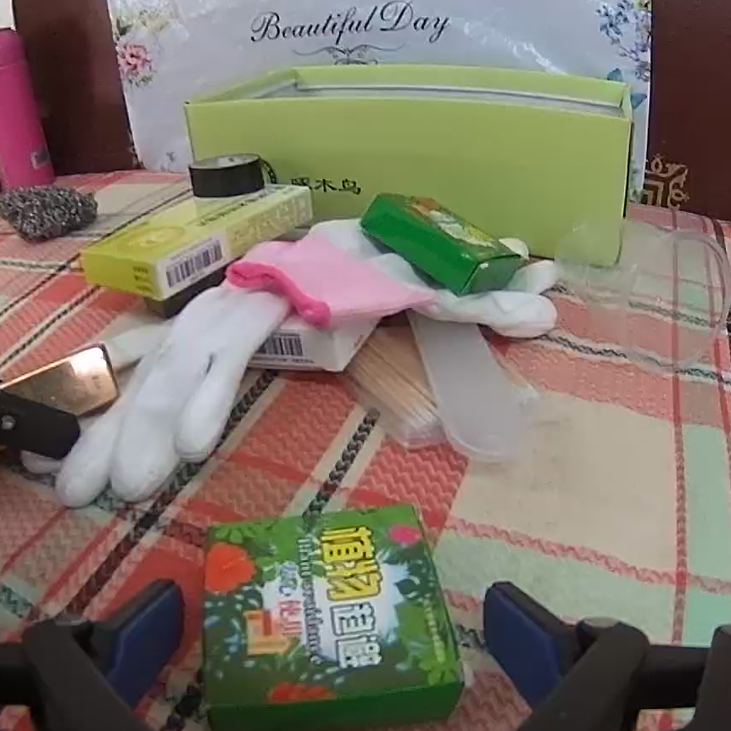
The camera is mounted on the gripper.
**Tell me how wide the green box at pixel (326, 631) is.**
2.4 inches

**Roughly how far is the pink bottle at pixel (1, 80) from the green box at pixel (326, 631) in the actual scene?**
26.1 inches

